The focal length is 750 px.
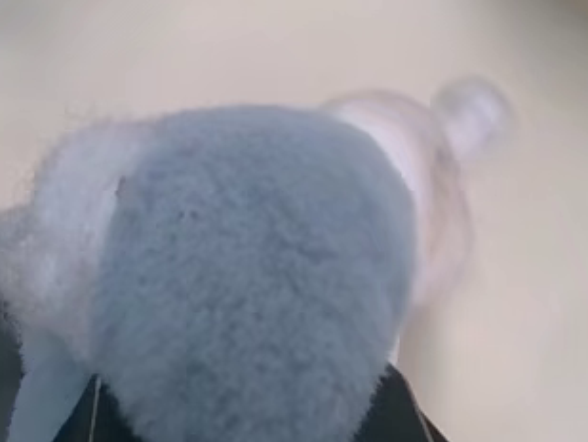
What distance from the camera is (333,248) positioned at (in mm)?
72

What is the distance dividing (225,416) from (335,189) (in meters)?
0.026

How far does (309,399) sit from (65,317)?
27 millimetres

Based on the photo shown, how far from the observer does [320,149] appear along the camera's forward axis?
0.080 meters

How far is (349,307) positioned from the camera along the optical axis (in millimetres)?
70

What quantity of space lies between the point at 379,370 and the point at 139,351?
0.023 m

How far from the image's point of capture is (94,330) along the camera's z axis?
0.070 meters

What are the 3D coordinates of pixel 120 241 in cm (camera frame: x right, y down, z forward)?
(-1.7, 0.2, 7.3)

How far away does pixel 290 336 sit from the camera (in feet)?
0.217

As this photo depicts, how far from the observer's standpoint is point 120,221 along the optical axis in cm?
7.4

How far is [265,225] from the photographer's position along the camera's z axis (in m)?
0.071

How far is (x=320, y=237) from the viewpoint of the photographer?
0.072 meters

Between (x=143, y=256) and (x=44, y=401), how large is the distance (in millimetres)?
24

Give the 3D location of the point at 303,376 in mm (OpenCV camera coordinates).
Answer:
(1, 13, 65)

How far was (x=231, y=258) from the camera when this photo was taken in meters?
0.069

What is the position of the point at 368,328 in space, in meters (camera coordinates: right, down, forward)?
(0.007, 0.010, 0.071)

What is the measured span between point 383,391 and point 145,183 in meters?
0.031
